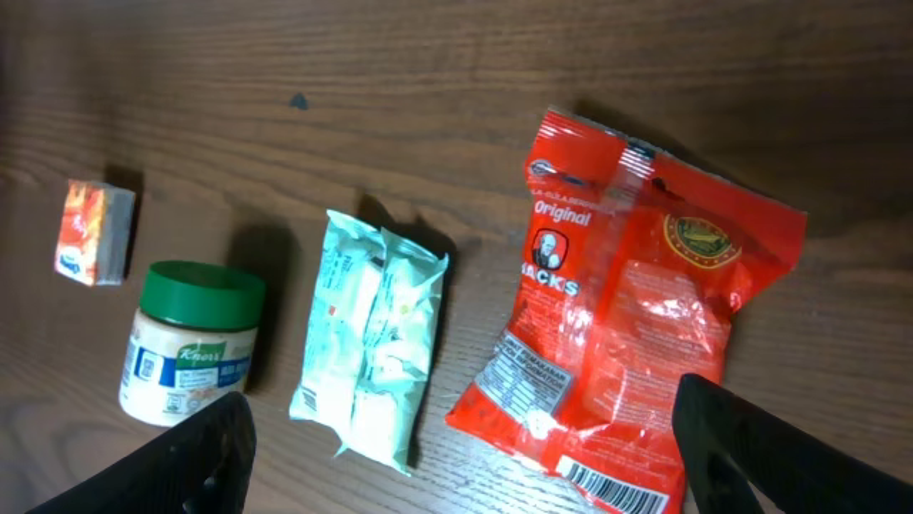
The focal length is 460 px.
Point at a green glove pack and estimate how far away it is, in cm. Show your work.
Location: (373, 323)
Edge pixels: (348, 446), (390, 232)
Apparent span = √((390 - 348)² + (446 - 232)²) = 218 px
Real span ≈ 11.8 cm
Distance from the camera = focal length × real span / apparent span = 460 × 11.8 / 218 = 24.9 cm
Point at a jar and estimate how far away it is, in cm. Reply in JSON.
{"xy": [201, 300], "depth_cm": 24.9}
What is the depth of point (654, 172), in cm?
19.4
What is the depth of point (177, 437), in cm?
7.4
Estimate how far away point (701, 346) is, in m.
0.169
